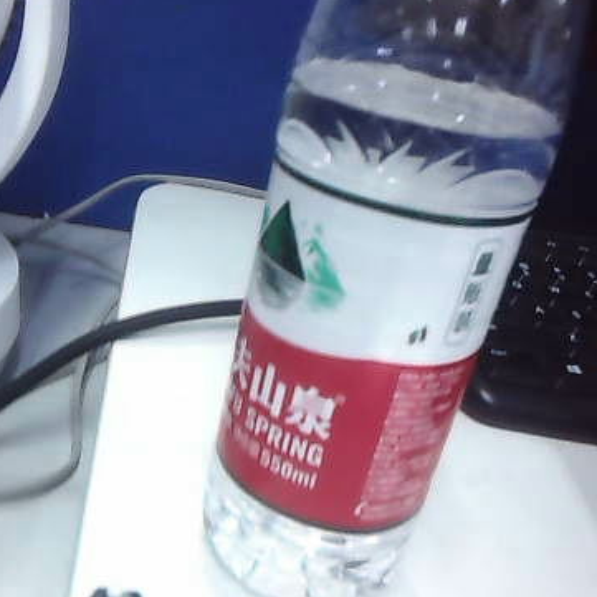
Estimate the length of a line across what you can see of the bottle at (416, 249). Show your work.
True size ~ 5.8 cm
Opposite edges: (263, 216), (509, 270)
Size in pixels = sqrt((509 - 263)**2 + (270 - 216)**2) = 252 px
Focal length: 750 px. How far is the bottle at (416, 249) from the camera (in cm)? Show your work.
Distance from the camera = focal length * true size / size in pixels = 750 * 5.8 / 252 = 17.3 cm
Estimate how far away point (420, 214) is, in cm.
16.2
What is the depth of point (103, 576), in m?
0.22
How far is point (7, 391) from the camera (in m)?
0.34
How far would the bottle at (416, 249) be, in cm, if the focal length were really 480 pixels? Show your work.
Distance from the camera = focal length * true size / size in pixels = 480 * 5.8 / 252 = 11.0 cm
